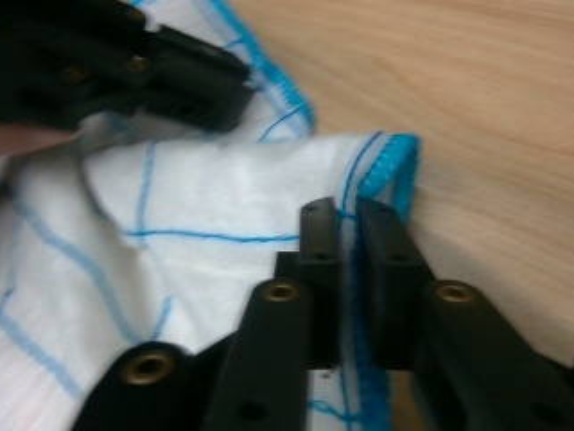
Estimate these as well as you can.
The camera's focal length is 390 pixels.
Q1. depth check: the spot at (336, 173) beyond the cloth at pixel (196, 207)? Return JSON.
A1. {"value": false}

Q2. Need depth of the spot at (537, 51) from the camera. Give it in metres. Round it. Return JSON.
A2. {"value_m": 0.14}

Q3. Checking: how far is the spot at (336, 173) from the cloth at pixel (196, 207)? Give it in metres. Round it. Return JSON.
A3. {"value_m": 0.05}

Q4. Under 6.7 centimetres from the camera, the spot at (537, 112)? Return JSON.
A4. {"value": false}

